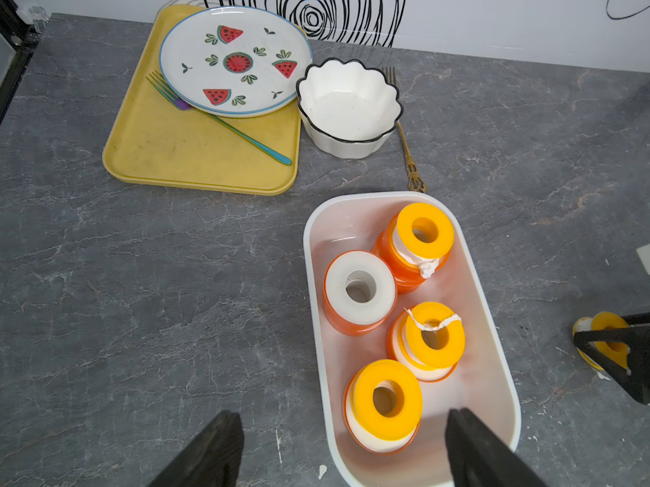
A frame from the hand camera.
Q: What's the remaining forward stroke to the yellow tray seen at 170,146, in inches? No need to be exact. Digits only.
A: 13
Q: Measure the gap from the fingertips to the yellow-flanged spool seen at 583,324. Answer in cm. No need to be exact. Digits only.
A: 37
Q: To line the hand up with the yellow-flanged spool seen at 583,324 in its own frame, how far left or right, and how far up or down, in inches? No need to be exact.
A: right 11, down 5
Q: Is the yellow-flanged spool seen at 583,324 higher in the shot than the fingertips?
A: yes
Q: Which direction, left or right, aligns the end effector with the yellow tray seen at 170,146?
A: left
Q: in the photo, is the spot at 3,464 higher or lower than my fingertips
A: lower
